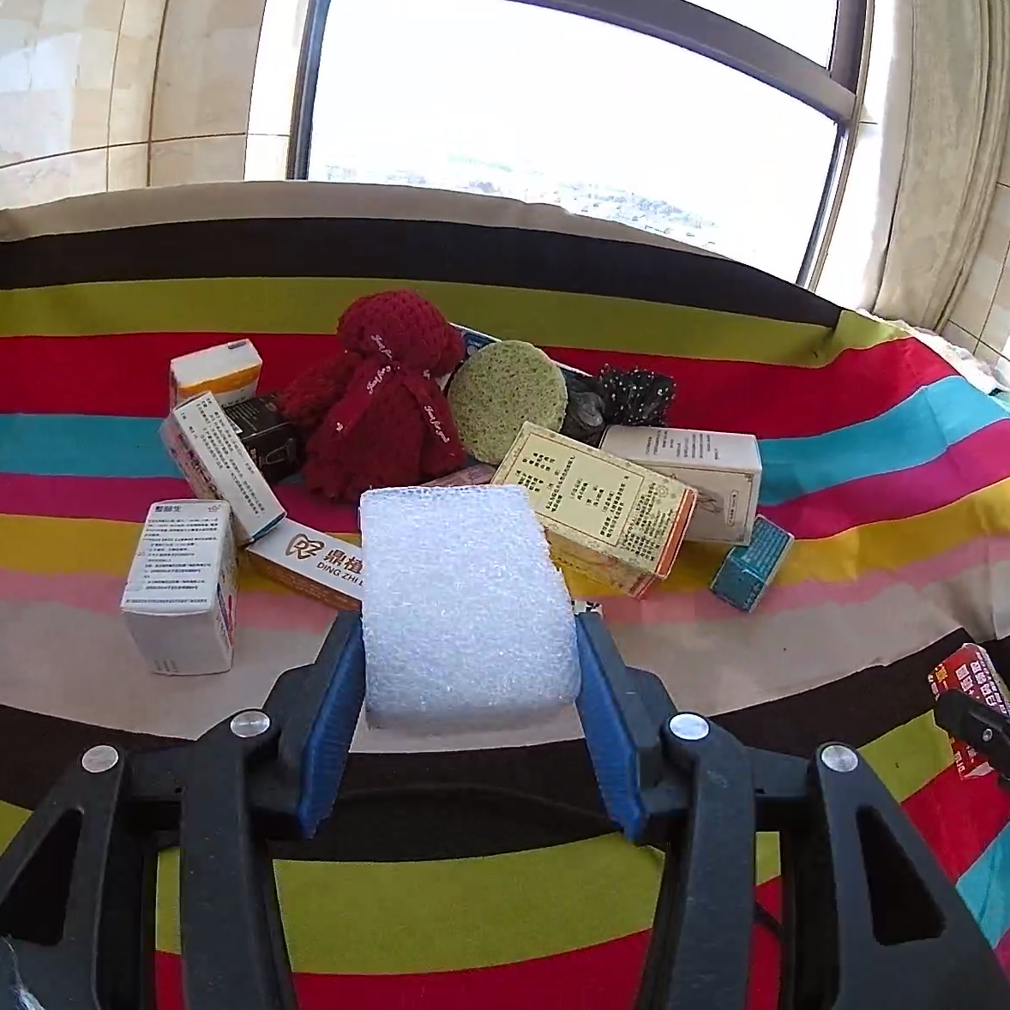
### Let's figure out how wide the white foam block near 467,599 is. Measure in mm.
Roughly 48 millimeters.

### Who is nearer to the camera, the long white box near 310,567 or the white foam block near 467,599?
That would be the white foam block.

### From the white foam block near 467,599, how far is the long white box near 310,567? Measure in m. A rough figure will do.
Close to 0.12 meters.

